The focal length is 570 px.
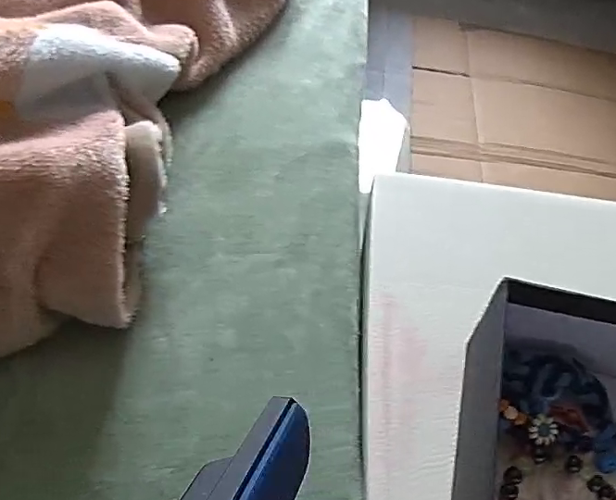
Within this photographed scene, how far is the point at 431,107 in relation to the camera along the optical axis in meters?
1.07

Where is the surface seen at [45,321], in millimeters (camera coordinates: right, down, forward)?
(-123, 31, 242)

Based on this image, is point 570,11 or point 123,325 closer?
point 123,325

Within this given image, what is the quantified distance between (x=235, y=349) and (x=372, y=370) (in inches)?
2.49

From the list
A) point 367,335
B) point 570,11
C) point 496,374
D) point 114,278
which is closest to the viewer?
point 496,374

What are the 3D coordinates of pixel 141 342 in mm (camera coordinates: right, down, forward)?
(-80, 42, 258)

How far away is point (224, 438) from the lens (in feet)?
0.76

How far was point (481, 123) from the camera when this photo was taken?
104.8cm

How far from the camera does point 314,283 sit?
0.28m

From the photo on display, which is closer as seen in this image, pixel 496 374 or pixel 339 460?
pixel 496 374

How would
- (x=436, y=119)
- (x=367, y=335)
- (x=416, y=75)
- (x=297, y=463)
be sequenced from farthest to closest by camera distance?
(x=416, y=75) > (x=436, y=119) > (x=367, y=335) > (x=297, y=463)

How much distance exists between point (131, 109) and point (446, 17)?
1190 mm

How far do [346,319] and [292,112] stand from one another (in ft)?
0.51

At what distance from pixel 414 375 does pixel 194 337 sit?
0.10 meters

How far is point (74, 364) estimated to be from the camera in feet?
0.82

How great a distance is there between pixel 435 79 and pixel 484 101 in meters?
0.12

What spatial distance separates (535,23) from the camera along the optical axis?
131.1 centimetres

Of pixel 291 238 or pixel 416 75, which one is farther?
pixel 416 75

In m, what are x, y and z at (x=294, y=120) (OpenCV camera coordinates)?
(-0.011, -0.081, 0.357)

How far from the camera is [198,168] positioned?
0.33 metres

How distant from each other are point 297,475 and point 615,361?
189mm

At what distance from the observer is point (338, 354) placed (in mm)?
260

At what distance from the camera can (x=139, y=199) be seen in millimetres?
264
